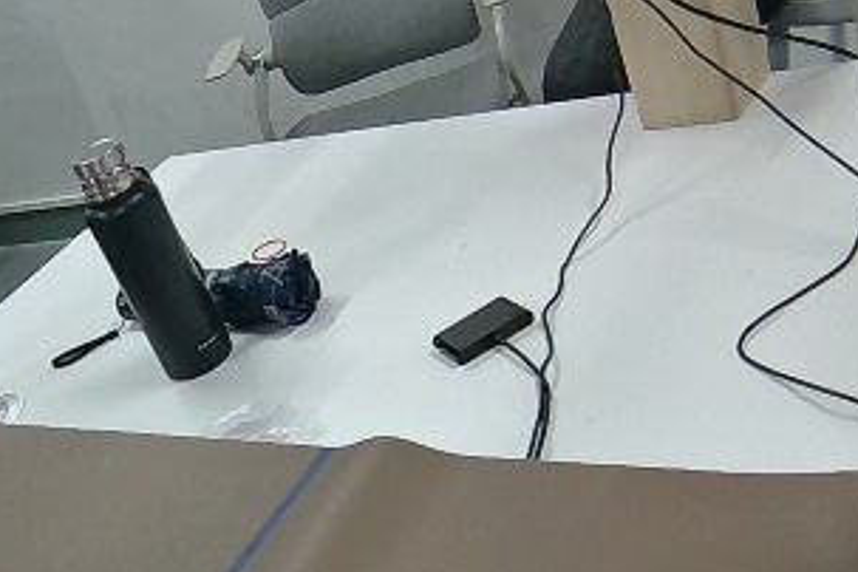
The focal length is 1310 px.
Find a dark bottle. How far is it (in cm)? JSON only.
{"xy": [157, 267], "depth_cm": 117.3}
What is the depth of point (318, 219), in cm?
141.2
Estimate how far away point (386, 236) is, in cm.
131.0
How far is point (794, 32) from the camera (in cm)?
127.6
